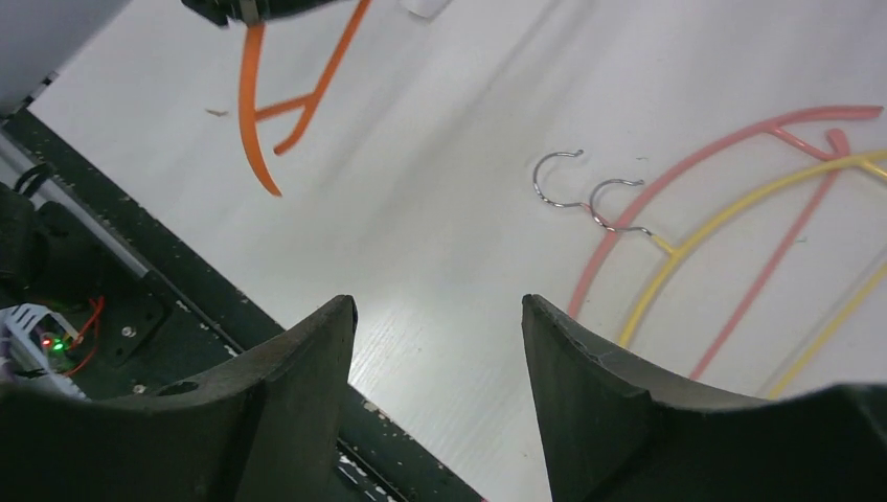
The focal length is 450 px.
Question: How much farther forward along the gripper's axis is the small metal hook near column 559, row 154 than the fingertips (m)?
Answer: 0.233m.

Question: What is the lateral distance, with direction, from the gripper tips to the small metal hook near column 559, row 154 (m)?
Answer: Right: 0.104m.

